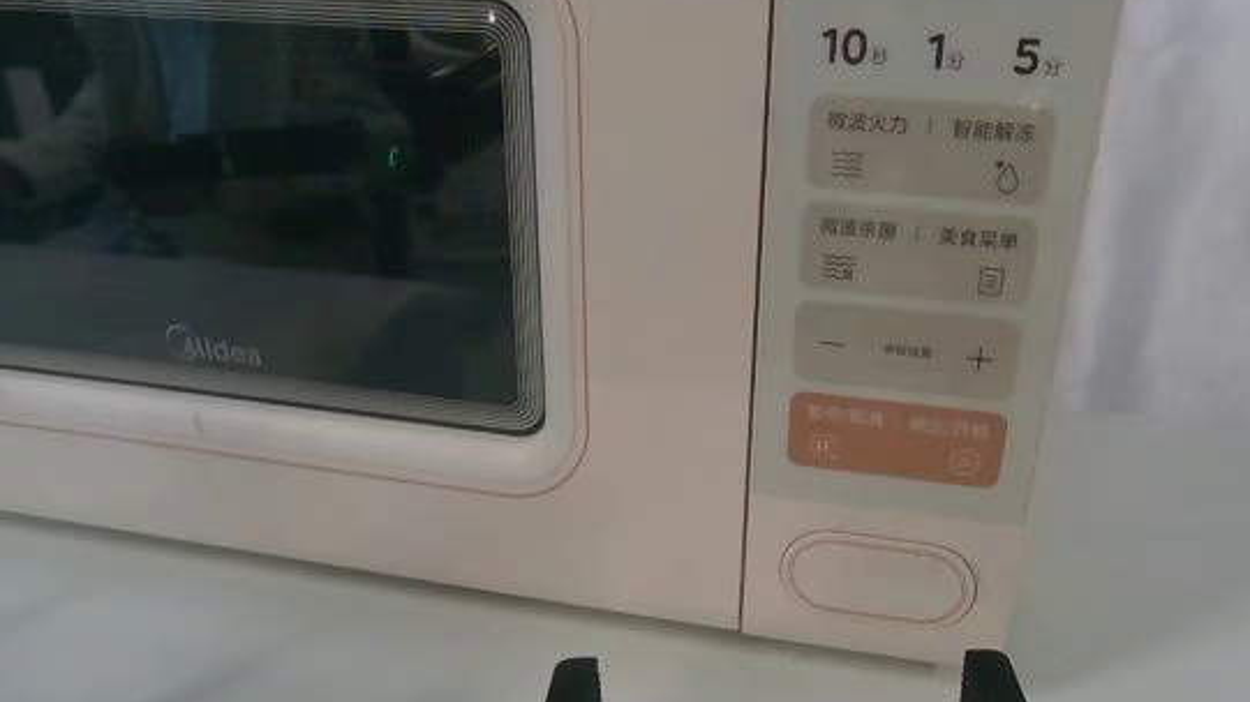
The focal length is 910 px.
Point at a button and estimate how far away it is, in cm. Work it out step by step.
Pixel: (856, 576)
Opposite edges: (783, 566), (975, 591)
Size in the image = sqrt((975 - 783)^2 + (591 - 566)^2) = 194 px
Real size: about 5.6 cm
Depth = focal length * real size / size in the image = 910 * 5.6 / 194 = 26.3 cm
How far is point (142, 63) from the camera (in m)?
0.256
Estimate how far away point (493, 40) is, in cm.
23.4
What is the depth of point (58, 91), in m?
0.264
